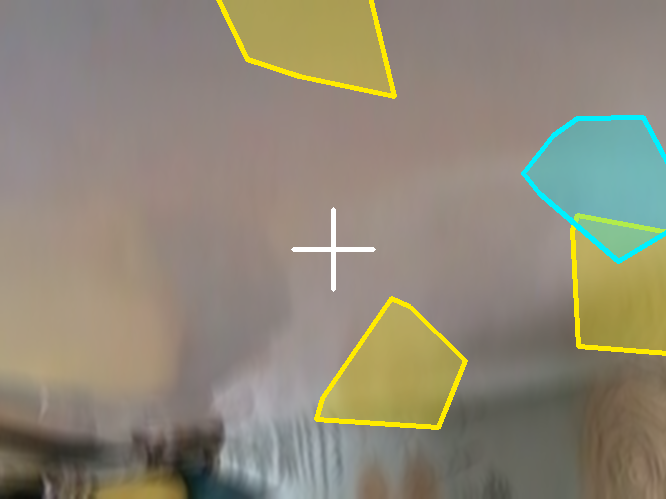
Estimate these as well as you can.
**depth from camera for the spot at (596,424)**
6.5 inches

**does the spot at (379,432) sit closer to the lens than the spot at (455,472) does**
no

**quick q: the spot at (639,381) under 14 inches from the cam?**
yes

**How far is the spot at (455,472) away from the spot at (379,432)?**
2.2 inches

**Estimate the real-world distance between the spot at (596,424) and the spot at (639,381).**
0.6 inches

